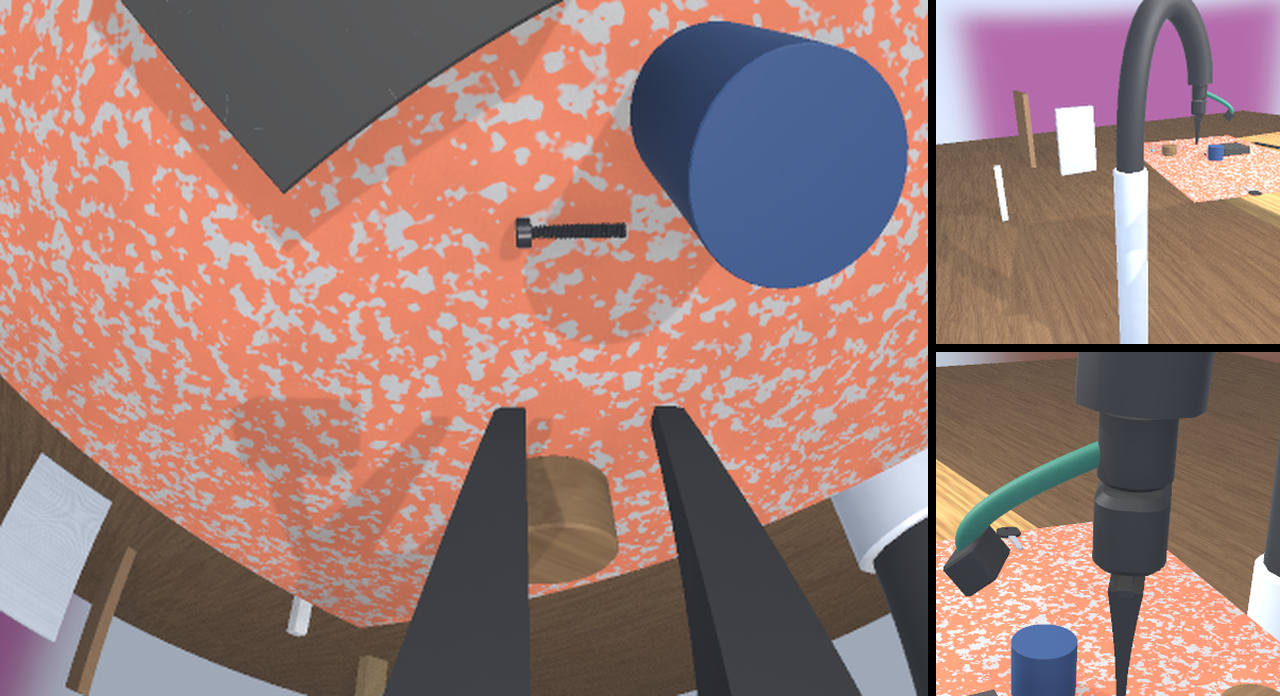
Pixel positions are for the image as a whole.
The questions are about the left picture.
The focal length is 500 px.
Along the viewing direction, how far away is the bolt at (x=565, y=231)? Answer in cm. Looks like 11.7 cm.
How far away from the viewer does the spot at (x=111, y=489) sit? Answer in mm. The camera is 1529 mm from the spot at (x=111, y=489).
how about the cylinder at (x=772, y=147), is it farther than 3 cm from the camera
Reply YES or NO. YES
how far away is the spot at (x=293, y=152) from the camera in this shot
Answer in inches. Its depth is about 3.5 in.
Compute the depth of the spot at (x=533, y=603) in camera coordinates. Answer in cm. The depth is 181.7 cm.
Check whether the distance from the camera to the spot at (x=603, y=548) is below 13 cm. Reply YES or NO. NO
